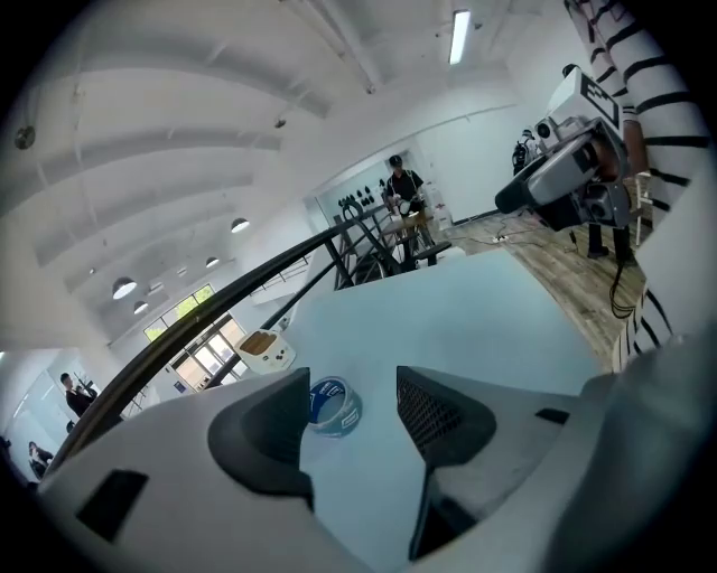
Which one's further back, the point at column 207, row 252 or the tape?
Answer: The point at column 207, row 252 is farther.
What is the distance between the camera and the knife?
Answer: I'd need a view that shows the knife, and this one doesn't.
